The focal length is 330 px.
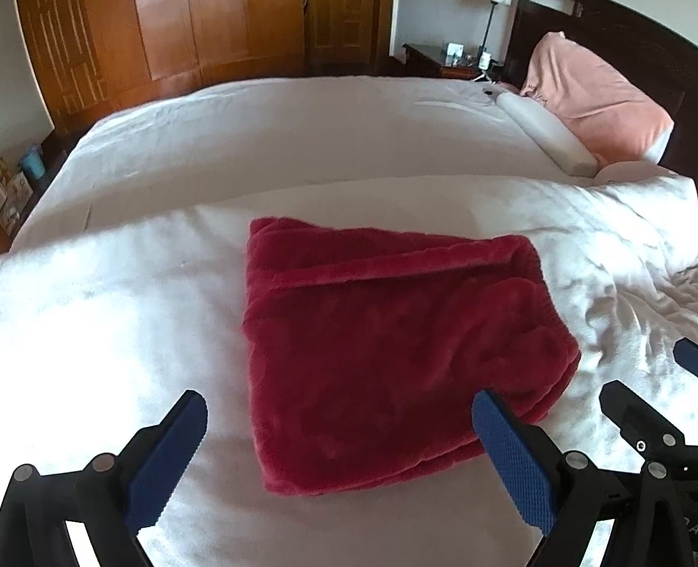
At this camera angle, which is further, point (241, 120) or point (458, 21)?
point (458, 21)

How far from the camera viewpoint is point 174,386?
1.034ft

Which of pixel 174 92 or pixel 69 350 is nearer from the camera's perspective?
pixel 69 350

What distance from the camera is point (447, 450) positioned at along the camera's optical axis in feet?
0.730

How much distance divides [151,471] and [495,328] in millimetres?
279

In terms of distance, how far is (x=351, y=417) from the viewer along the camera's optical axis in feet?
0.798

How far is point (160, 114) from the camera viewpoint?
1078mm

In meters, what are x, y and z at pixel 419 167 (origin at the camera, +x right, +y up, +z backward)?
(0.196, 0.322, -0.873)

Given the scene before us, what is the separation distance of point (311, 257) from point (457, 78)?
6.075ft

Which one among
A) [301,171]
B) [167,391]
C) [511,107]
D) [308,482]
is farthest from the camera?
[511,107]

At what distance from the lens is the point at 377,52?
298.8 cm

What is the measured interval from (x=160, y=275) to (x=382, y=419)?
319mm

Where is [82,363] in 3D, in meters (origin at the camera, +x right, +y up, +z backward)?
(-0.348, -0.100, -0.322)

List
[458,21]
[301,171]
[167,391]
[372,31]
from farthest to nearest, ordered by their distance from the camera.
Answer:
[372,31] → [458,21] → [301,171] → [167,391]

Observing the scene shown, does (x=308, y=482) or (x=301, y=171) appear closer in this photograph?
(x=308, y=482)

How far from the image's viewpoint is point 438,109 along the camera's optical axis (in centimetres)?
116.3

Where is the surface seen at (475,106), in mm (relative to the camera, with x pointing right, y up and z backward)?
(553, 779, -1239)

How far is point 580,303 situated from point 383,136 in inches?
31.03

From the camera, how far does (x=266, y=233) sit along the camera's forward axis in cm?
33.4

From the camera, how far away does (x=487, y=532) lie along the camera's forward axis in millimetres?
228

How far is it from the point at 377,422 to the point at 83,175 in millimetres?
1152

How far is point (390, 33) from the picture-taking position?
2.801 meters

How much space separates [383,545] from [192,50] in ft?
10.092
